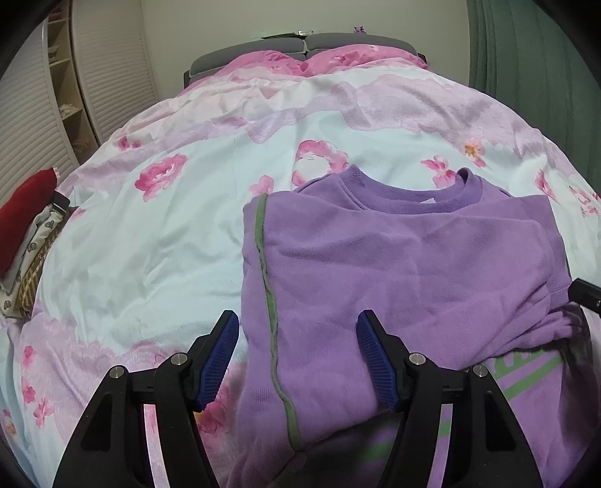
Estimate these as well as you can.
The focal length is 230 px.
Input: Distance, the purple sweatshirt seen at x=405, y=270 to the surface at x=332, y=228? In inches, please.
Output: Estimated: 2.2 in.
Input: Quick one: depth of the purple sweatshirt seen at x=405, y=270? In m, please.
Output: Roughly 0.131 m from the viewpoint.
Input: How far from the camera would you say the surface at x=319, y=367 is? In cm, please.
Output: Estimated at 10.7 cm.
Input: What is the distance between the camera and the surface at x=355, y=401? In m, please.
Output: Roughly 0.090 m from the viewpoint.
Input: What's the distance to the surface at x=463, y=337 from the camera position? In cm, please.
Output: Roughly 9.6 cm from the viewpoint.
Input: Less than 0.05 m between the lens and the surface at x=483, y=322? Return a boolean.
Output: false
